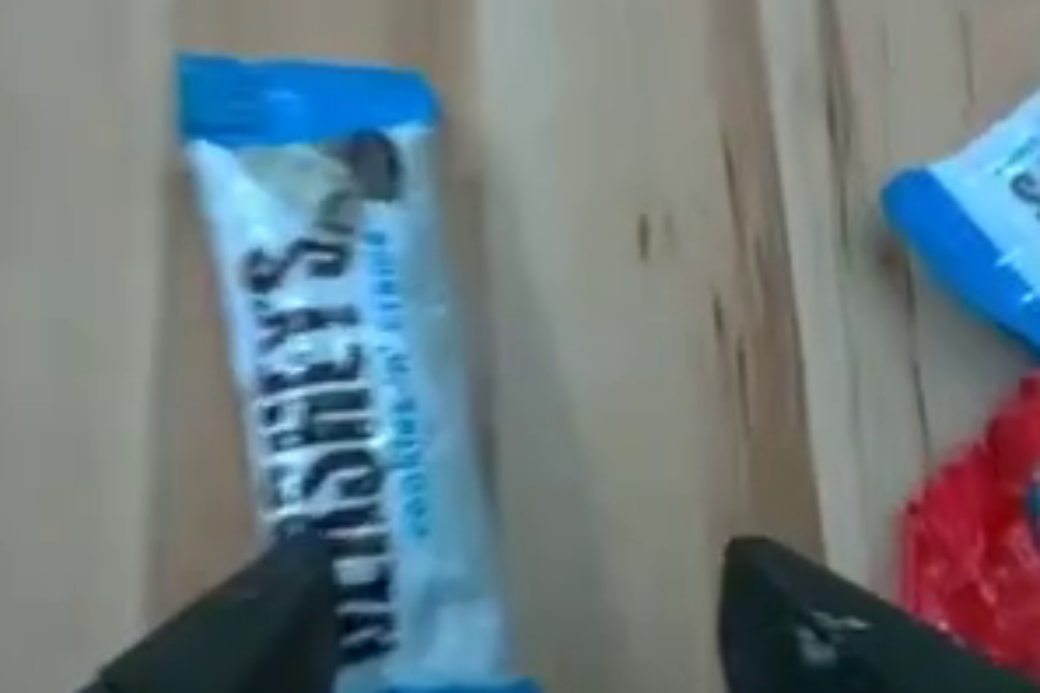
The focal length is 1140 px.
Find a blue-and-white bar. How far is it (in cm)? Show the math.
Pixel: (355, 442)
Endpoints: (245, 444), (470, 405)
Size in the image = sqrt((470 - 245)^2 + (444 - 405)^2) = 228 px
Actual size: about 2.7 cm
Depth = focal length * actual size / size in the image = 1140 * 2.7 / 228 = 13.5 cm
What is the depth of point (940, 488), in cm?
15.3
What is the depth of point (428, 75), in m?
0.160
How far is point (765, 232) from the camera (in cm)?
16.2
